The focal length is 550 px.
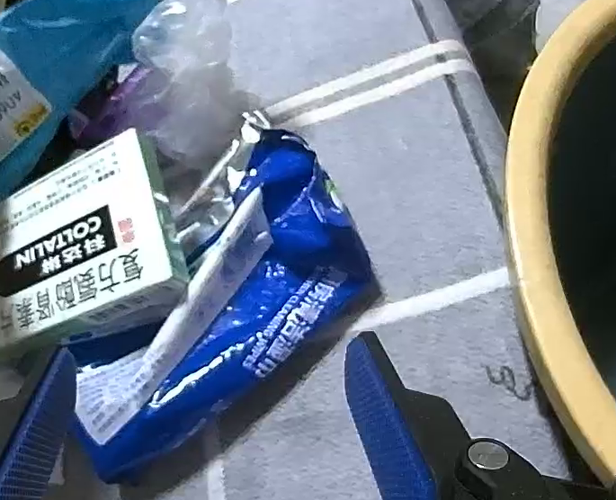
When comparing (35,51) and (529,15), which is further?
(529,15)

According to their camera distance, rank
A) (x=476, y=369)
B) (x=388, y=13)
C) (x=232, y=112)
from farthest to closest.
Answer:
(x=388, y=13) > (x=232, y=112) > (x=476, y=369)

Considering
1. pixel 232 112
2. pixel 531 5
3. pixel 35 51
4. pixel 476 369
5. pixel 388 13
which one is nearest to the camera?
pixel 476 369

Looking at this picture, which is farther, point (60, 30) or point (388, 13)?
point (388, 13)

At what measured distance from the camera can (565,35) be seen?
0.680ft

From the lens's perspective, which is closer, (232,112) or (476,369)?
(476,369)

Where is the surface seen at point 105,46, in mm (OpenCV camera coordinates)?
(-95, -98, 239)

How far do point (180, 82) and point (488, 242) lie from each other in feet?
0.504

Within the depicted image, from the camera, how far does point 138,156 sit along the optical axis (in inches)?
8.49

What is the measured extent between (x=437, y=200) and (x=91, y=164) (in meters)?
0.149

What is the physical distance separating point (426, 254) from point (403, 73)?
0.335 ft

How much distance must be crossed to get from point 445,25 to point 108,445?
0.855 feet

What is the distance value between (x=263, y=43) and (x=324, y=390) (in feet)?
0.690

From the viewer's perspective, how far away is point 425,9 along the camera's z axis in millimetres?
284

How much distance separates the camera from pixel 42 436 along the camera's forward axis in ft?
0.295

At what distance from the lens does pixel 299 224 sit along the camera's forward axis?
0.216 metres

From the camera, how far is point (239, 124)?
0.858 ft

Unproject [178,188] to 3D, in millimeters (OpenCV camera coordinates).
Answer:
(-62, -30, 261)

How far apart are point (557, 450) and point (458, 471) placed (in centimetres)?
11.8

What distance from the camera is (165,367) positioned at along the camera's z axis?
0.199 m

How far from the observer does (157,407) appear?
0.634 ft

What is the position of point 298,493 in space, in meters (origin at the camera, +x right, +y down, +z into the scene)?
(-0.001, 0.093, 0.197)

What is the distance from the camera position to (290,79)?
297mm
